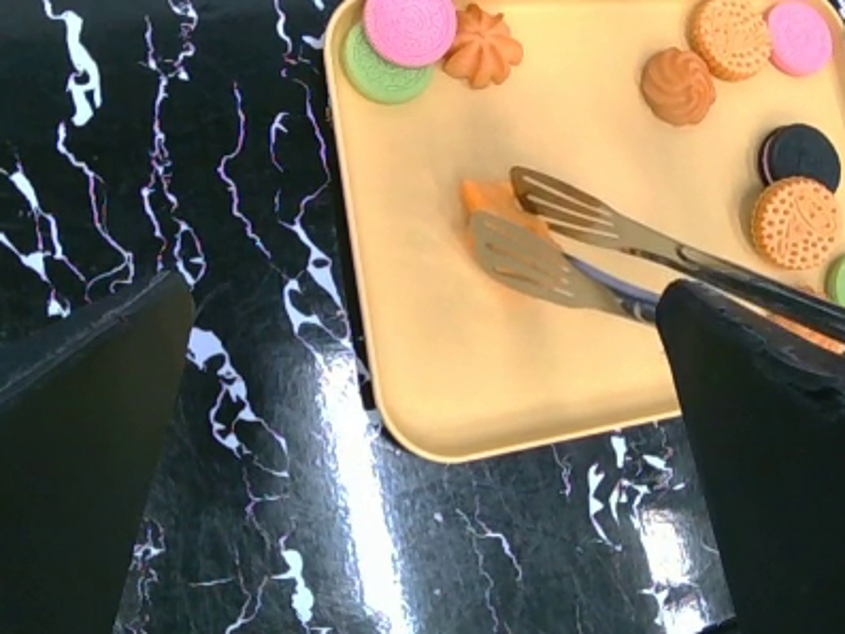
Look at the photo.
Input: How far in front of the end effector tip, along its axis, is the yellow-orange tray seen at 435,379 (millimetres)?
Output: 94 mm.
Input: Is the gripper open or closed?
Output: The gripper is open.
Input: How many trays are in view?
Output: Just one.
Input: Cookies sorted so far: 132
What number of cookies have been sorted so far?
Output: So far, 132 cookies have been sorted.
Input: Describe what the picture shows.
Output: Two dark gripper fingers are over a black marble-patterned surface beside a yellow-orange tray holding colourful cookies and a pair of metal tongs.
